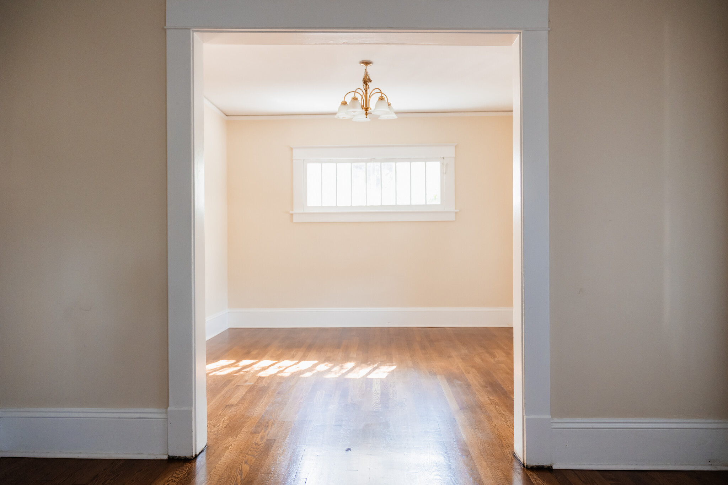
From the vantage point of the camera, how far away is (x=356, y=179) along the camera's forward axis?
5508 mm

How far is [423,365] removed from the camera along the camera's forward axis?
3.78 m

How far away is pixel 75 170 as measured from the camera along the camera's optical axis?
2.18m

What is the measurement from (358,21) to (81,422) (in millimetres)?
2273

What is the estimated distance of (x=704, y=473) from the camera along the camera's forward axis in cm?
203

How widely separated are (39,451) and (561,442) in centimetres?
243

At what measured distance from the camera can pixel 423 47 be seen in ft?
11.4

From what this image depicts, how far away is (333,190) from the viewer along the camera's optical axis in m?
5.52

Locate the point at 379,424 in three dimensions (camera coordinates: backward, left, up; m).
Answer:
(-2.53, -0.09, -1.00)

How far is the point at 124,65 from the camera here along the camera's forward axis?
7.05ft

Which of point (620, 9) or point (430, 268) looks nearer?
point (620, 9)

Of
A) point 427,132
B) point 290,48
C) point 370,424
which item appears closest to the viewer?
point 370,424

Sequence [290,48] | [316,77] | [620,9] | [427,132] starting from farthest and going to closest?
[427,132]
[316,77]
[290,48]
[620,9]

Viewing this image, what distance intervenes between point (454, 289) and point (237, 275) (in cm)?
259

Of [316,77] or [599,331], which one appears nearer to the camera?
[599,331]

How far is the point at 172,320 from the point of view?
214 cm

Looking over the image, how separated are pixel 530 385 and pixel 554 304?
39cm

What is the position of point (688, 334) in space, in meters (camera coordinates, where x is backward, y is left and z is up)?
(-2.12, -1.49, -0.42)

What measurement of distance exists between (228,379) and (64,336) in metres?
1.39

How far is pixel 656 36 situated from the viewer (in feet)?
6.92

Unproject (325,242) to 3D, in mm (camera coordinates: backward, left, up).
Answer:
(-5504, 460, -4)

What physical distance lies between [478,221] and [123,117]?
13.7ft
